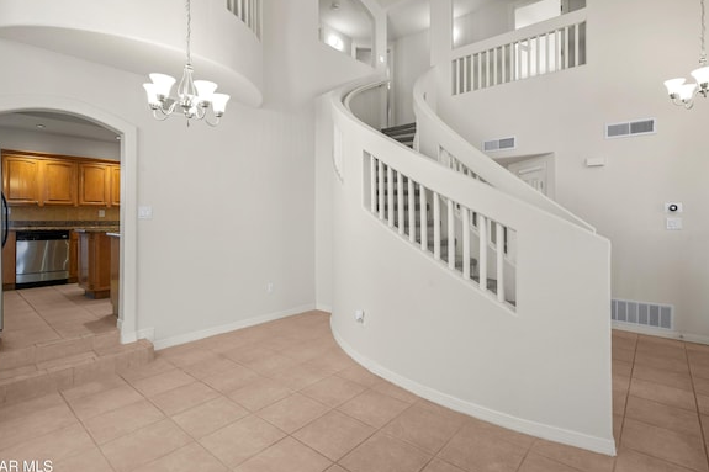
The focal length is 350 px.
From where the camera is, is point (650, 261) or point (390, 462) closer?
point (390, 462)

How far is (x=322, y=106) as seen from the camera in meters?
4.99

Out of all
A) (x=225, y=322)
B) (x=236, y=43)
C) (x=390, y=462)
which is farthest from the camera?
(x=225, y=322)

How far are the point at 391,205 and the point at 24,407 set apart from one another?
3077 millimetres

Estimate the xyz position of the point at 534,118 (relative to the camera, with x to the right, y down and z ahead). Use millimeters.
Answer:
(2369, -1543, 4541)

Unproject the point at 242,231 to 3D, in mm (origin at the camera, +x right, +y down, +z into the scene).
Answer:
(-1368, -64, 4329)

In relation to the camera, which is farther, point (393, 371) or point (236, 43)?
point (236, 43)

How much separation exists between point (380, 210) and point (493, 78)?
3.56 meters

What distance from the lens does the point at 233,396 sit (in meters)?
2.71

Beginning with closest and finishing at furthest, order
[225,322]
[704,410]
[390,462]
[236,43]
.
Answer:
[390,462]
[704,410]
[236,43]
[225,322]

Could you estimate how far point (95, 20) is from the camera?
260 centimetres

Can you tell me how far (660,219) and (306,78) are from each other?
470cm

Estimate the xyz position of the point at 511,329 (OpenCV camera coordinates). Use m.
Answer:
(0.97, 0.58, 2.18)

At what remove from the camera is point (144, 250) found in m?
3.56

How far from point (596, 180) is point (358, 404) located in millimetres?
3761

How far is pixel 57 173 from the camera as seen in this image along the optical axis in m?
6.53

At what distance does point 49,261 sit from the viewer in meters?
6.20

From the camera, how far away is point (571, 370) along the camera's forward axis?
2017 mm

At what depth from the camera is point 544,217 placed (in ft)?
6.66

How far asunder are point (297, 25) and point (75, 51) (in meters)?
2.82

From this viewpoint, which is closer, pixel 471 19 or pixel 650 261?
pixel 650 261

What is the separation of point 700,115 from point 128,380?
19.8 ft

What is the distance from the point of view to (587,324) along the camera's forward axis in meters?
1.96
